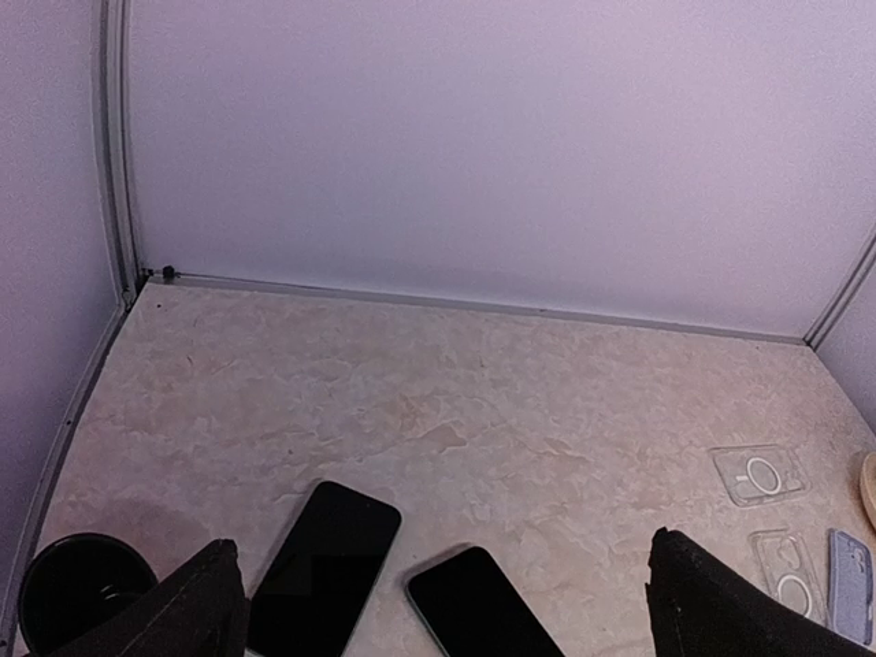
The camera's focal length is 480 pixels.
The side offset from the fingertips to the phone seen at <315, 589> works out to 8.4 centimetres to the left.
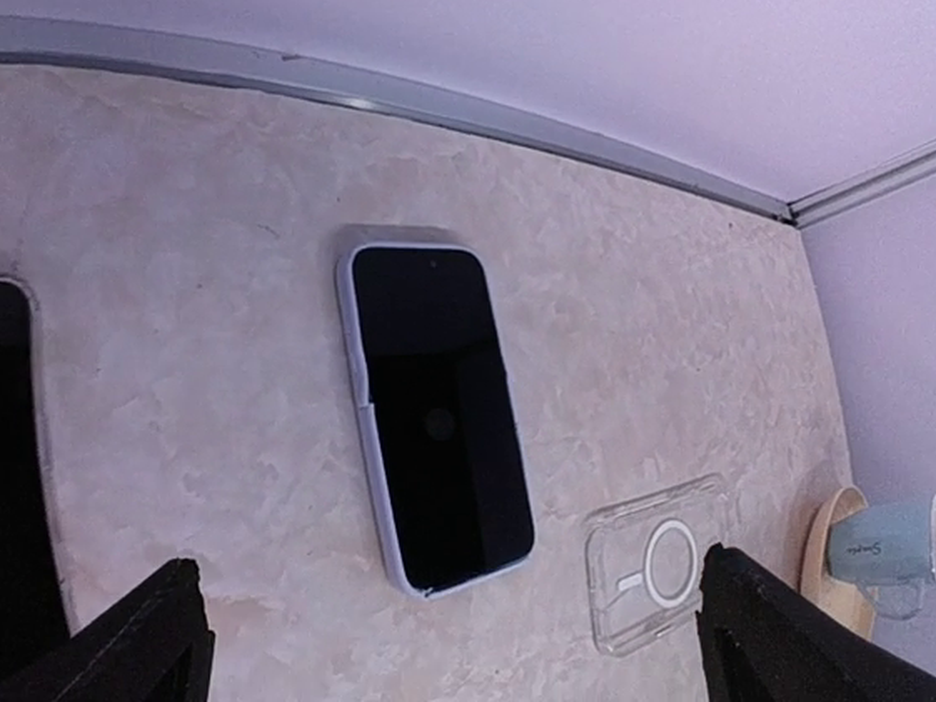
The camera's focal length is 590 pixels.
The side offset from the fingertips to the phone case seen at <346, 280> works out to 4.1 centimetres to the left.
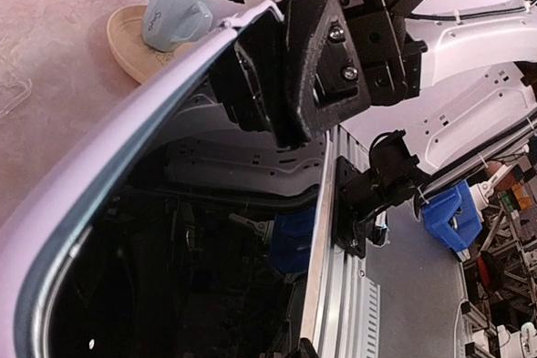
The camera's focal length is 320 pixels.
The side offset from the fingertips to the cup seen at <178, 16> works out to 9.1 centimetres to the left.
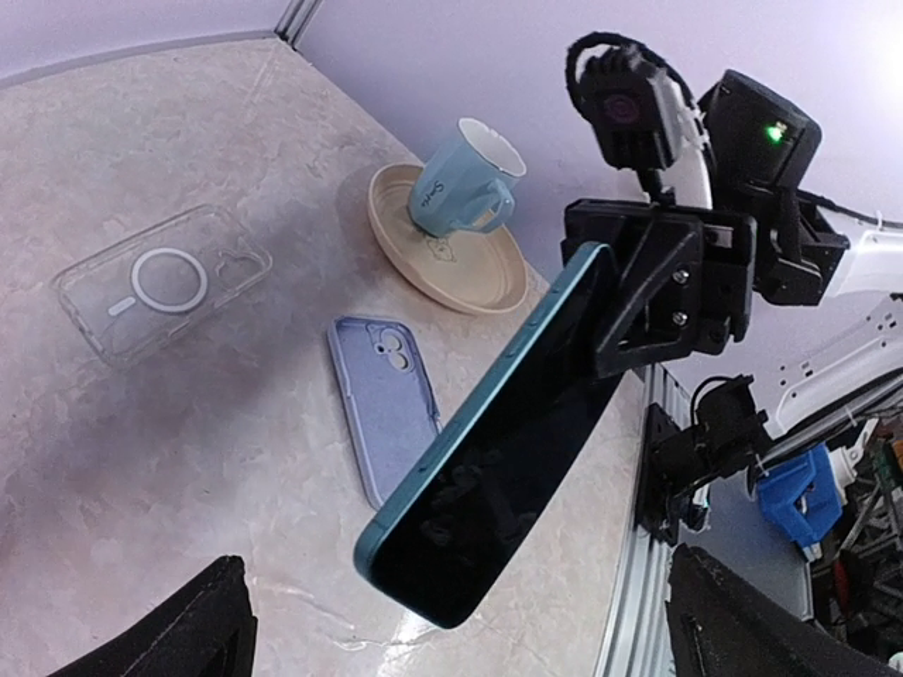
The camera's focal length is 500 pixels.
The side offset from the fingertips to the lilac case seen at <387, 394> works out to 4.8 centimetres to the left.
